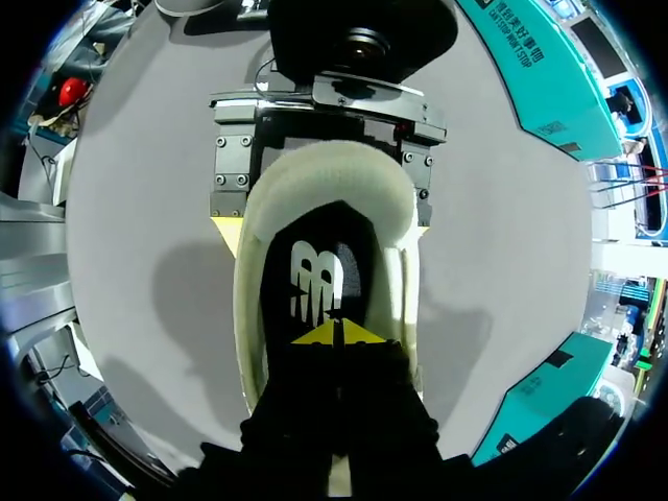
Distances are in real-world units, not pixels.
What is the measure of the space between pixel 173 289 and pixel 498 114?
0.396 metres

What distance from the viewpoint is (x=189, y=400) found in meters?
0.148

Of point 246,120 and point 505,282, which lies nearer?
point 246,120

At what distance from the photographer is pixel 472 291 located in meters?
0.185

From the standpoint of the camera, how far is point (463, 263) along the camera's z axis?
0.597 ft

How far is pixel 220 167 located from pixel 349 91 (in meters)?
0.075

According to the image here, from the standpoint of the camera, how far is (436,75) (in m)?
0.173

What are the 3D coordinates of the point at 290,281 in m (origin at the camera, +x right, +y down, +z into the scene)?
(-0.025, 0.022, 0.118)

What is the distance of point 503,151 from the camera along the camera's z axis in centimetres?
18.8

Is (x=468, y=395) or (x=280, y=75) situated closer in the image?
(x=280, y=75)

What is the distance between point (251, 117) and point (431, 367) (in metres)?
0.253

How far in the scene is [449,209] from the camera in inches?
6.98

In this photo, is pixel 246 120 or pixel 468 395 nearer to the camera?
pixel 246 120

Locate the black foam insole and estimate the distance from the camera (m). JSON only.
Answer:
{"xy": [313, 261], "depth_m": 0.119}

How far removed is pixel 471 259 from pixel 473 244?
0.014 metres

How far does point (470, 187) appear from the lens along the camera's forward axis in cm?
18.0

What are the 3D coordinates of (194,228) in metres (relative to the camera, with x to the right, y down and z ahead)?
(-0.111, -0.010, 0.148)

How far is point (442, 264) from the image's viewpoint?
178mm
